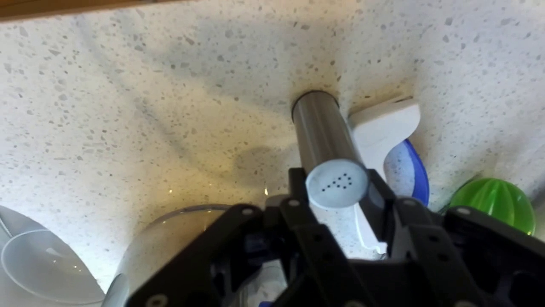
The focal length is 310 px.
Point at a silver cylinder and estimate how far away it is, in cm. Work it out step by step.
Location: (321, 128)
Opposite edges: (299, 155), (353, 144)
Span in pixels = sqrt((353 - 299)^2 + (155 - 144)^2) = 55 px
Actual span ≈ 2.9 cm
Distance = focal length * actual span / span in pixels = 310 * 2.9 / 55 = 16.3 cm
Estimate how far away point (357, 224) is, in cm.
25.8
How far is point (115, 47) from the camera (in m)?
0.189
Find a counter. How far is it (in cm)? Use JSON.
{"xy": [191, 55], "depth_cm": 19.5}
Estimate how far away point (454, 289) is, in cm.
7.4
